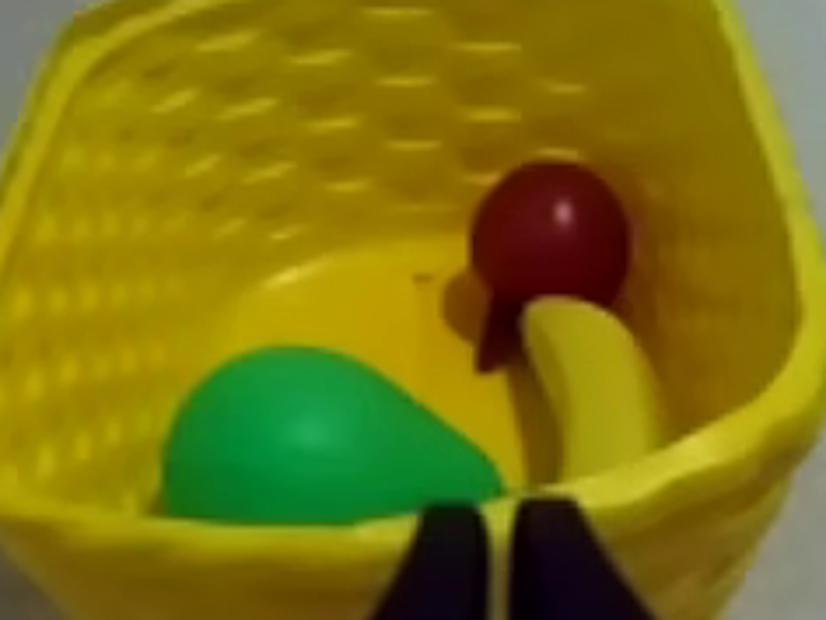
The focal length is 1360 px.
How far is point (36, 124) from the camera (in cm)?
34.9
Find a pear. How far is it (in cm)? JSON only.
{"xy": [302, 439], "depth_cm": 30.5}
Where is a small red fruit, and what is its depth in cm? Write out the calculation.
Location: (551, 229)
Edges: (474, 268), (631, 257)
Span in the image = sqrt((631 - 474)^2 + (268 - 257)^2) = 157 px
True span: about 4.6 cm
Depth = focal length * true span / span in the image = 1360 * 4.6 / 157 = 39.8 cm
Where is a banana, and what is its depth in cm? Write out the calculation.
Location: (593, 387)
Edges: (544, 393), (646, 368)
Span in the image = sqrt((646 - 544)^2 + (393 - 368)^2) = 105 px
True span: about 2.8 cm
Depth = focal length * true span / span in the image = 1360 * 2.8 / 105 = 36.3 cm
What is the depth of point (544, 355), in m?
0.367
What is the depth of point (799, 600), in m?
0.320
